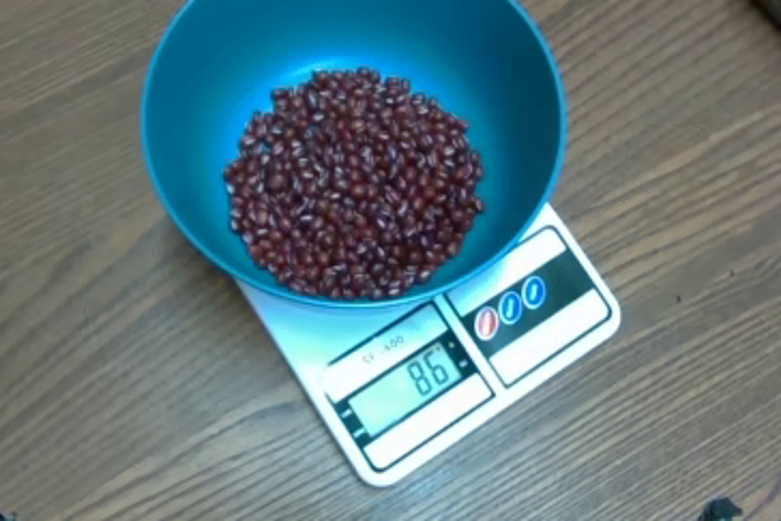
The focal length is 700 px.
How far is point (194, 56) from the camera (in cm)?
30.1
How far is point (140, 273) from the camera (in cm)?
36.2
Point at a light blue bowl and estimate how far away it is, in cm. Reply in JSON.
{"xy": [344, 1], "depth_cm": 32.4}
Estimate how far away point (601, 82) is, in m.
0.398
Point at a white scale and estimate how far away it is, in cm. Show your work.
Position in the image: (410, 369)
Edge pixels: (308, 391), (566, 230)
Span in the image = √((566 − 308)² + (391 − 230)²) = 304 px
Physical span ≈ 15.1 cm
Distance = focal length × physical span / span in the image = 700 × 15.1 / 304 = 34.8 cm
